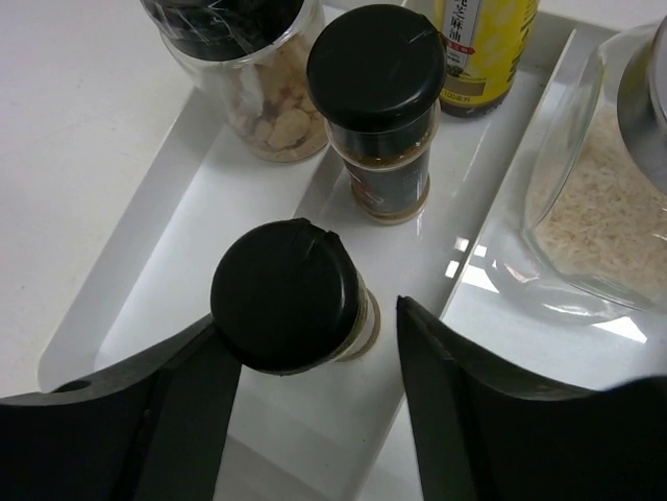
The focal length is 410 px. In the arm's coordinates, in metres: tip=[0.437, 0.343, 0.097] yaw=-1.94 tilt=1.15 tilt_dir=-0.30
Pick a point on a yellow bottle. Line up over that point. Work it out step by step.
Yellow bottle: pixel (485, 31)
Going straight down, the gripper lands at: (321, 306)
Error right in the picture ≈ 0.065 m
Error up in the picture ≈ 0.103 m
Picture right, in the arm's axes = (cos(yaw), sin(yaw)) = (cos(-1.94), sin(-1.94)) = (-0.361, -0.933)
Picture up, in the arm's axes = (-sin(yaw), cos(yaw)) = (0.933, -0.361)
Move = error right × picture right + error up × picture up = 0.065 × (-0.361, -0.933) + 0.103 × (0.933, -0.361) = (0.073, -0.098) m
Goal = tip + move = (0.437, 0.343) + (0.073, -0.098) = (0.510, 0.245) m
Distance to move = √(0.073² + (-0.098)²) = 0.122 m
Lined up before moving (within 0.02 m)? 0.122 ≥ 0.02, so no
